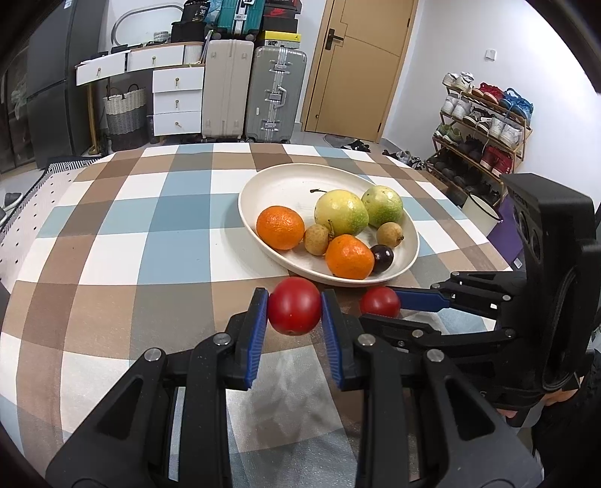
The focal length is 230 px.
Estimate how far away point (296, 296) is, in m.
0.112
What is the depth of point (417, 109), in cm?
173.8
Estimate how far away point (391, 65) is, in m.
1.694
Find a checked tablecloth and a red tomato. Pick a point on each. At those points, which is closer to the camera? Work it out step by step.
Checked tablecloth: at (132, 239), depth ≈ 18.8 cm
Red tomato: at (294, 311), depth ≈ 10.8 cm
Comparison: 10.8 < 18.8
Answer: red tomato
